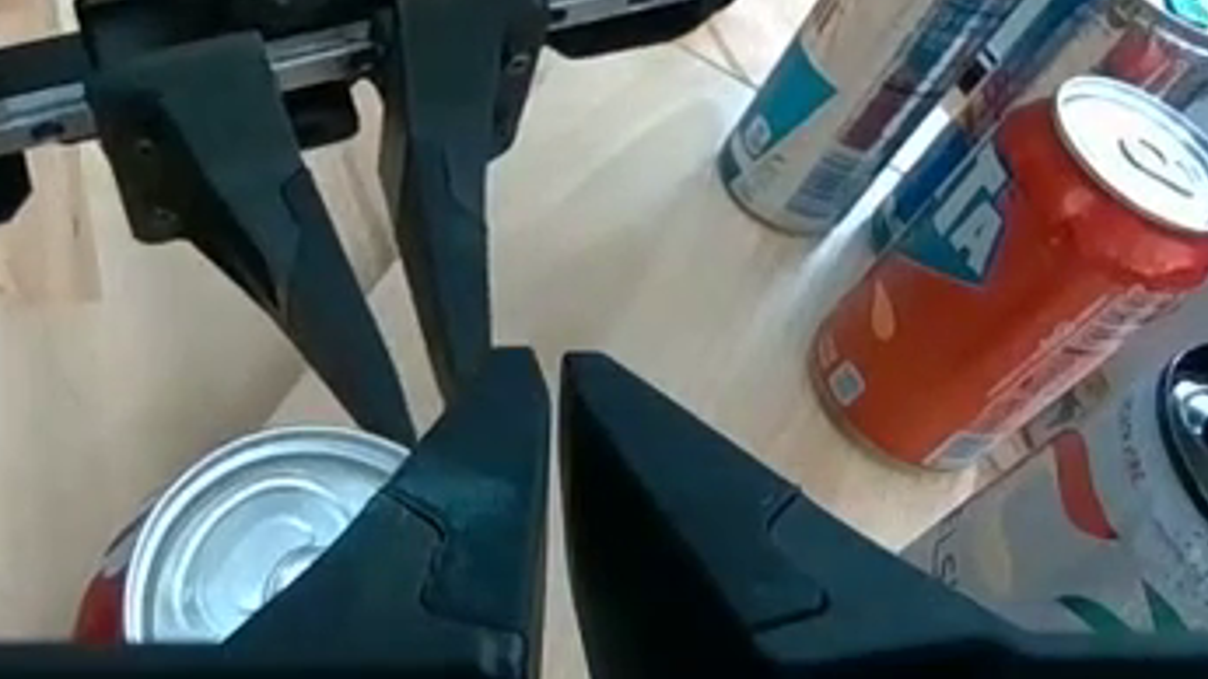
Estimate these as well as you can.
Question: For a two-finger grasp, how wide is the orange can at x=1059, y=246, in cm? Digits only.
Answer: 6.1

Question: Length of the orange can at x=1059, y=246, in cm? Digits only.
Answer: 12.8

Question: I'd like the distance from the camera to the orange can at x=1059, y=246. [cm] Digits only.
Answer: 29.1

